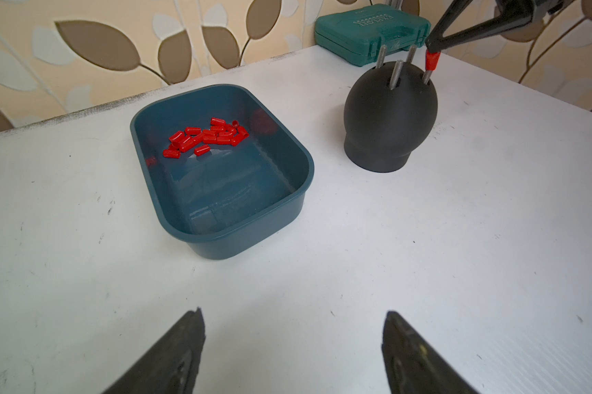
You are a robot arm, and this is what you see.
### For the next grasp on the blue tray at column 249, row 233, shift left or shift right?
Left, I think.

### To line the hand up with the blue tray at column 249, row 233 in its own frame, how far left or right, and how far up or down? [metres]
It's 0.04 metres left and 0.05 metres down in the gripper's frame.

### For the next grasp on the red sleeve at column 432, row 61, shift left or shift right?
Right, I think.

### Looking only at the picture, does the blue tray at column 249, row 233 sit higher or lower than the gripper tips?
The blue tray at column 249, row 233 is higher in the picture.

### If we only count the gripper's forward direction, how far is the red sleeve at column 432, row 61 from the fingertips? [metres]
Estimated 0.24 metres.

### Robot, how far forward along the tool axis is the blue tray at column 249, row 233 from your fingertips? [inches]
Around 5 inches to go.

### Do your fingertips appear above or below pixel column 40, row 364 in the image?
In the image, the fingertips are above pixel column 40, row 364.

